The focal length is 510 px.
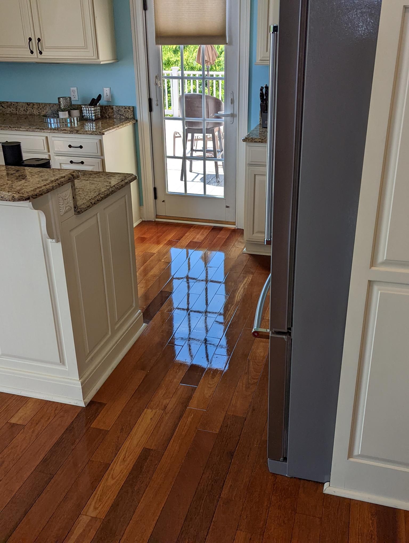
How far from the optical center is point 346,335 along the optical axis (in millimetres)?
1678

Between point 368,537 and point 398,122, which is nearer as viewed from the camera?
point 398,122

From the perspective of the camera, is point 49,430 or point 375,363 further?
point 49,430

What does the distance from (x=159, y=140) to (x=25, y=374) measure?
2.69 metres

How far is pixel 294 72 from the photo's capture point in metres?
1.47

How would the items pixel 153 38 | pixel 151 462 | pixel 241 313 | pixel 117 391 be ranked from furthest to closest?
pixel 153 38, pixel 241 313, pixel 117 391, pixel 151 462

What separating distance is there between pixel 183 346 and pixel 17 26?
9.83 ft

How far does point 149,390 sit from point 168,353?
330mm

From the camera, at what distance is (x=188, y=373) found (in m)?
2.69

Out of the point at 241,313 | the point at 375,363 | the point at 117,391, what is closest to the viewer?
the point at 375,363

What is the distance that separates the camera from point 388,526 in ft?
5.98

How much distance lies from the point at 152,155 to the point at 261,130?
1137 mm

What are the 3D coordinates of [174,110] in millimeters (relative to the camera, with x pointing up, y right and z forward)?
(1398, -264, 4406)

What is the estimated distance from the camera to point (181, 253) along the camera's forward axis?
414 cm

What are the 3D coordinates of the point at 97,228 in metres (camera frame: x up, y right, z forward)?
(0.21, -0.52, 2.47)

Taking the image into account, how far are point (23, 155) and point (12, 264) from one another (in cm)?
233

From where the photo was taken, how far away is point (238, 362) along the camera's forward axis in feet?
9.08

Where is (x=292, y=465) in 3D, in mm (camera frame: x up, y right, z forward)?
(-763, 347, 2006)

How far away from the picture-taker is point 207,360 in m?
2.79

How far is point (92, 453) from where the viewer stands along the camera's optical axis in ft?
7.14

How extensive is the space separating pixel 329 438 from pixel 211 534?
0.55 m

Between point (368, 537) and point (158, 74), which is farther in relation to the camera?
point (158, 74)

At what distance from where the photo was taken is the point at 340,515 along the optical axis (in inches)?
73.6
